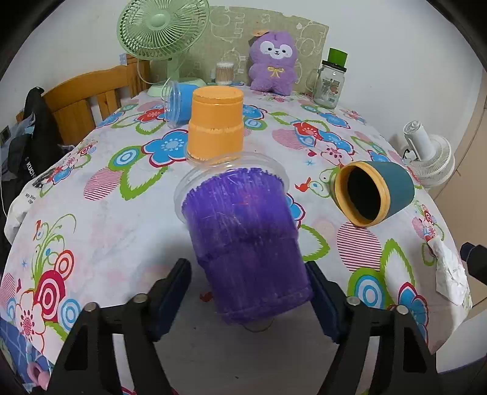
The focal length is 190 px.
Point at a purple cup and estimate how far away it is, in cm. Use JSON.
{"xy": [232, 204], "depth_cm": 8.4}
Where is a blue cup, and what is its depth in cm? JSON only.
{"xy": [178, 99], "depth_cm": 22.0}
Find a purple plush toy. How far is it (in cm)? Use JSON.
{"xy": [273, 54], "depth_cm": 36.8}
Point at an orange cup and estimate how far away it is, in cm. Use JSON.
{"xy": [215, 131], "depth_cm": 17.0}
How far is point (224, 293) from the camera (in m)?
0.08
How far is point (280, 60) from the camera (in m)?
0.38
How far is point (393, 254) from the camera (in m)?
0.15
